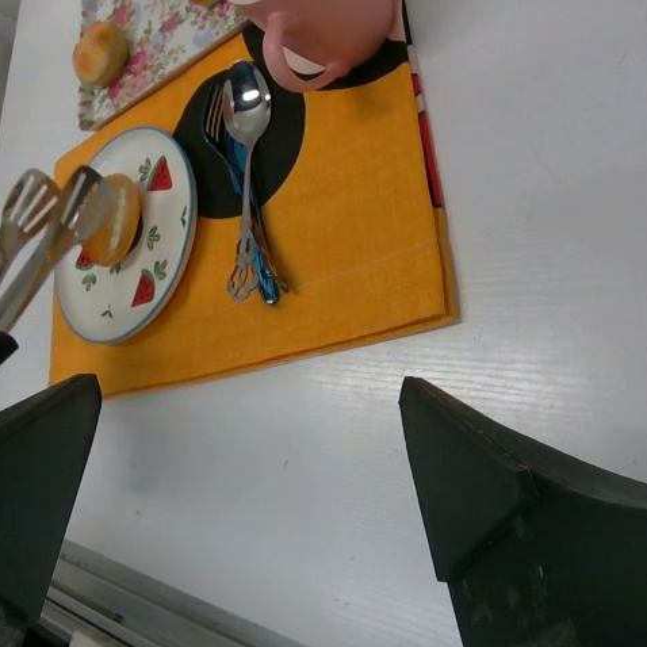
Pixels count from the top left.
### Tell me the width of the bread at column 100, row 54 in the real world.
A) 2.9 cm
B) 0.9 cm
C) 1.6 cm
D) 5.0 cm
D)

### How far from the plate at column 107, row 303 is the bread at column 100, row 54?
A) 16.5 cm
B) 26.0 cm
B)

